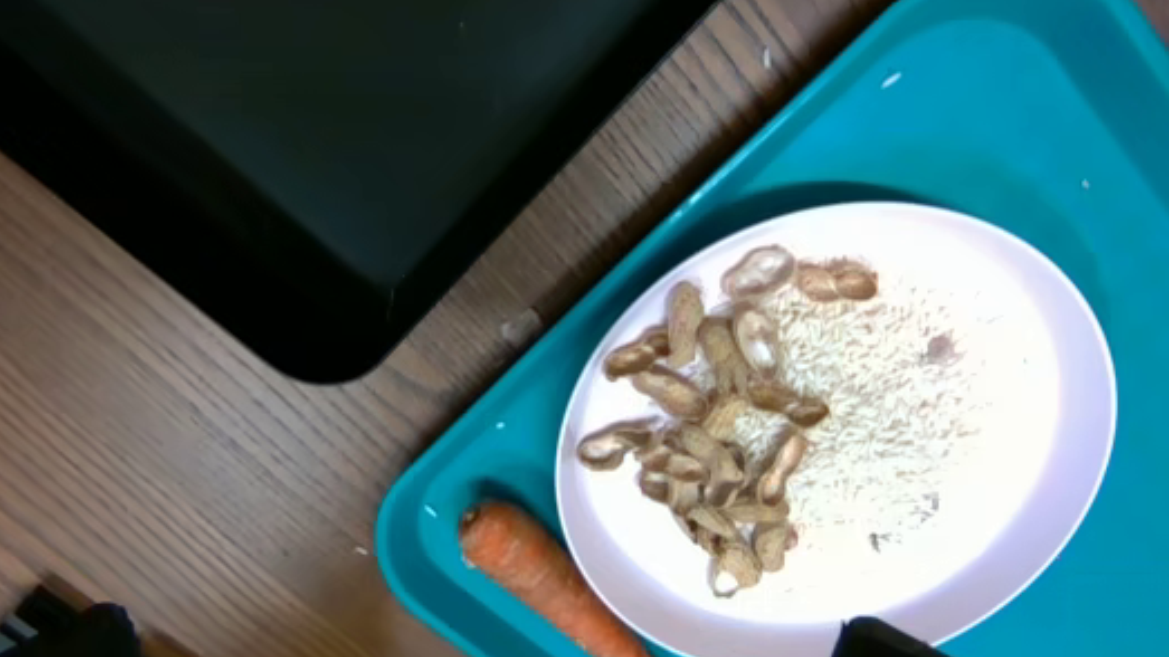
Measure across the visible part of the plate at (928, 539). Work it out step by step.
Actual size ≈ 18.4 cm
Edge pixels: (560, 508), (1109, 363)
Size in the image = √((1109 - 560)² + (508 - 363)²) = 568 px
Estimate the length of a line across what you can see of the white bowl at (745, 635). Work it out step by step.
Actual size ≈ 18.4 cm
Edge pixels: (560, 508), (1109, 363)
Size in the image = √((1109 - 560)² + (508 - 363)²) = 568 px
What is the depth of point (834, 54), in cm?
22.1
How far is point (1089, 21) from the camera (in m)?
0.202
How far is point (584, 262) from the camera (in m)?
0.250
